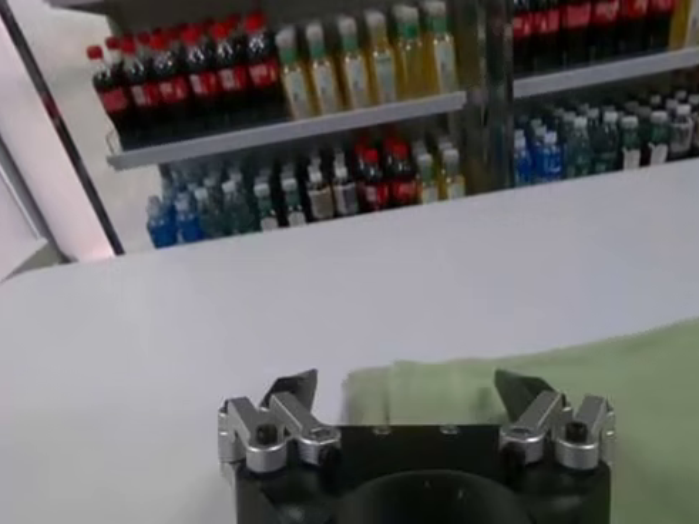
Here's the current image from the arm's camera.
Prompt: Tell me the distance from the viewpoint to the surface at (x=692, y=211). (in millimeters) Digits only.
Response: 328

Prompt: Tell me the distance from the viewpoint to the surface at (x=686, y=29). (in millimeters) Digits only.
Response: 1091

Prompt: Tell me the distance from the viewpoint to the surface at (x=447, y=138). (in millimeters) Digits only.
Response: 1277

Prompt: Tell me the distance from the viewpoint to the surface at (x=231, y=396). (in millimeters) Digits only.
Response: 251

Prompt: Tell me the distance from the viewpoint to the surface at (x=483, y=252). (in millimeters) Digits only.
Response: 331

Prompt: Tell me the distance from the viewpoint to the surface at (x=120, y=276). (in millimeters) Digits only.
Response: 397

